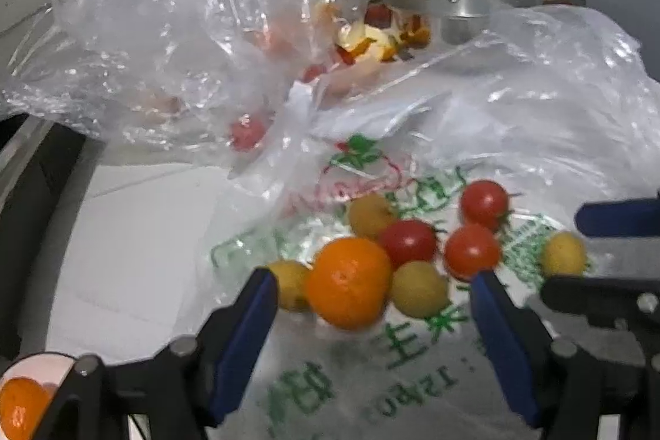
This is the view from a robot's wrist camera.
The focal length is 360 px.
For this image, determine the depth of the orange at pixel (x=349, y=281). Answer: 0.142 m
How wide does the orange at pixel (x=349, y=281) measure? Answer: 0.034 m
